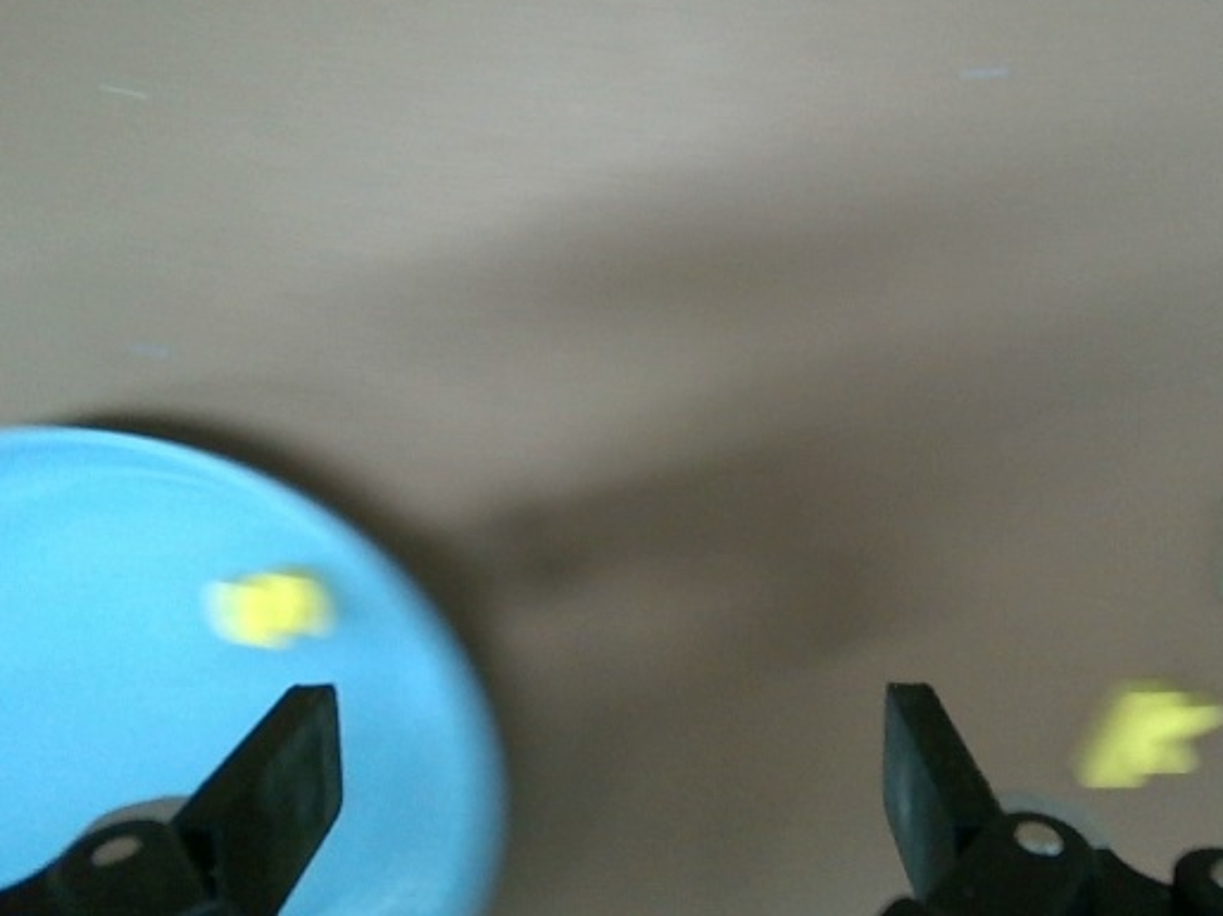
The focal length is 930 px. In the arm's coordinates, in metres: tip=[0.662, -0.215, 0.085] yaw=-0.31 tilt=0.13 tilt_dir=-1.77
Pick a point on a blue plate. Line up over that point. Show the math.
Blue plate: pixel (48, 729)
Where the gripper would land: (631, 507)
Gap right in the image ≈ -0.165 m
Gap up in the image ≈ -0.058 m
Image right, in the arm's axes = (cos(yaw), sin(yaw)) = (cos(-0.31), sin(-0.31)) = (0.952, -0.305)
Image up, in the arm's axes = (-sin(yaw), cos(yaw)) = (0.305, 0.952)
Move = gap right × image right + gap up × image up = -0.165 × (0.952, -0.305) + (-0.058) × (0.305, 0.952) = (-0.175, -0.005) m
Goal = tip + move = (0.662, -0.215) + (-0.175, -0.005) = (0.487, -0.220) m
Length of the move = √((-0.175)² + (-0.005)²) = 0.175 m
Lined up before moving (within 0.02 m)? 0.175 ≥ 0.02, so no
